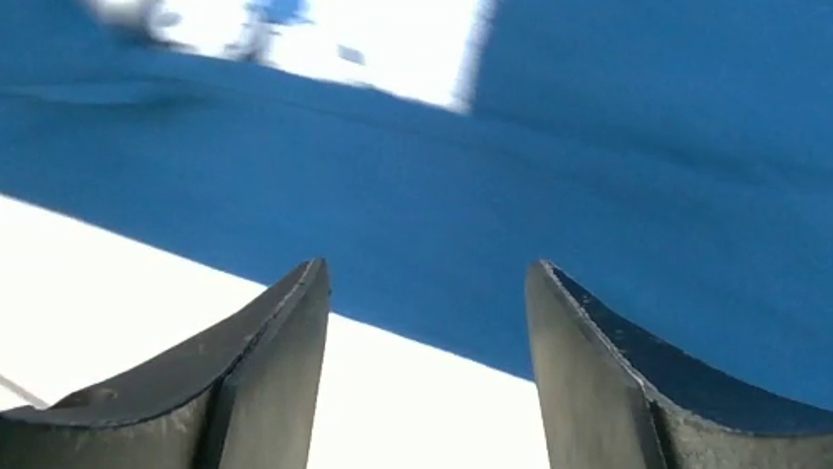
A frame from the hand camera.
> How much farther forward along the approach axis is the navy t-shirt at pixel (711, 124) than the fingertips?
about 7.9 cm
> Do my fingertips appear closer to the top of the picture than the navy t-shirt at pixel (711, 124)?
no
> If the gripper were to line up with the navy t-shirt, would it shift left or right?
right
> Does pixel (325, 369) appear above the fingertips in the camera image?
no
